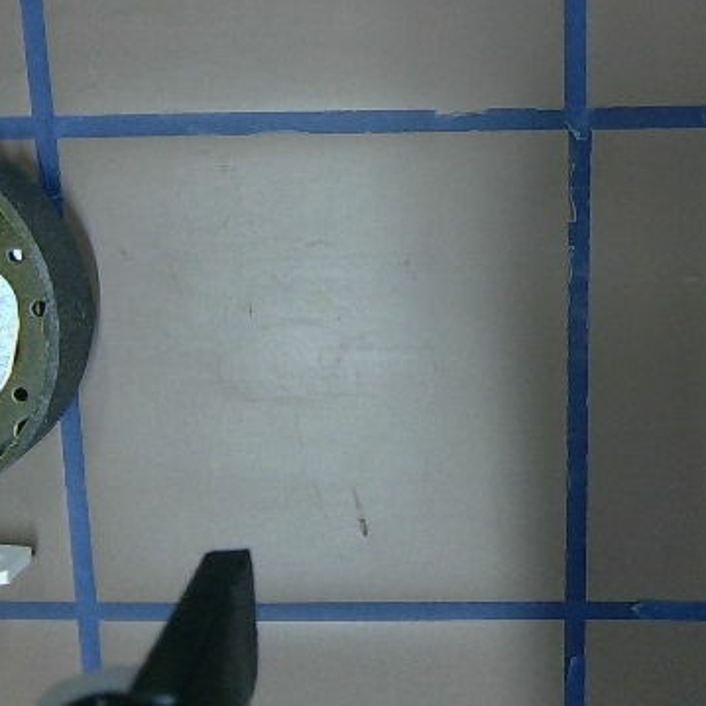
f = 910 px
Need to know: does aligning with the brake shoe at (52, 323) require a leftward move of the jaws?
yes
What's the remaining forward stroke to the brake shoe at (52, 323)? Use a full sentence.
Along where the gripper points, the separation between its tips and the brake shoe at (52, 323) is 9.3 in.
